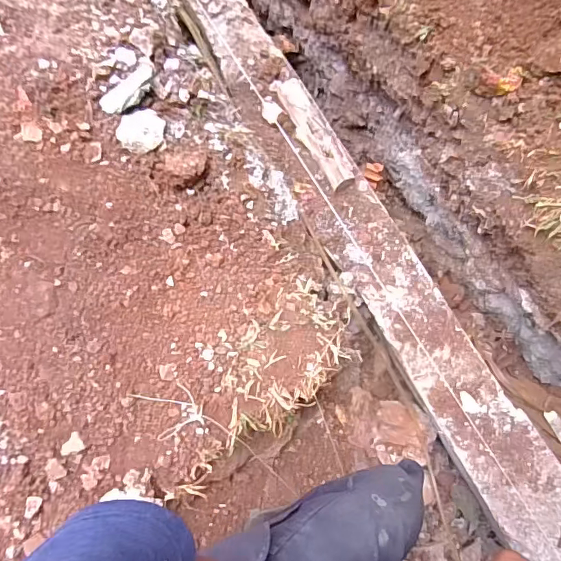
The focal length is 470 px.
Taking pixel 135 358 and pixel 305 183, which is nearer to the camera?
pixel 135 358

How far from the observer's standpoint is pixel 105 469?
78.5 cm

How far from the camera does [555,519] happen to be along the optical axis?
0.780 m

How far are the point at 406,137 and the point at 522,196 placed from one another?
36.3cm

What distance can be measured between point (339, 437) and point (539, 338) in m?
0.485

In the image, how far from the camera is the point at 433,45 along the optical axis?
887 mm

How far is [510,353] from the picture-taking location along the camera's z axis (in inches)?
39.75

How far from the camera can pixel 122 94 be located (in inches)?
34.33

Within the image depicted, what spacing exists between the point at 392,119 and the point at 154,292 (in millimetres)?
683

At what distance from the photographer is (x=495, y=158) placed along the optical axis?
821 mm

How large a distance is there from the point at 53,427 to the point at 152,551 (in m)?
0.639

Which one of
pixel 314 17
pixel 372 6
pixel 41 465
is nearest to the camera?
pixel 41 465

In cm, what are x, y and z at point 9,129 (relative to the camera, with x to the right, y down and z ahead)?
(-42.1, -23.1, 84.8)

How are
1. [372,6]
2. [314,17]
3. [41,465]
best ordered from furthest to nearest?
[314,17] > [372,6] > [41,465]

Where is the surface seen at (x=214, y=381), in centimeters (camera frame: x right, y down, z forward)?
(-10.3, 17.3, 78.7)

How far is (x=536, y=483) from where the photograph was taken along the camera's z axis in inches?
31.95

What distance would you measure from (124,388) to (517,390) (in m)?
0.851

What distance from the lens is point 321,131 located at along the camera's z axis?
1079 millimetres

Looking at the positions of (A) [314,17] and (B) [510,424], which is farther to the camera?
(A) [314,17]

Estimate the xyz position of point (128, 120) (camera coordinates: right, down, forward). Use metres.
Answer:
(-0.242, -0.256, 0.855)

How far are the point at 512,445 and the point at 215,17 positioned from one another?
1175 millimetres

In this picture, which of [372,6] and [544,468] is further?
[372,6]

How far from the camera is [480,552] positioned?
0.907 metres
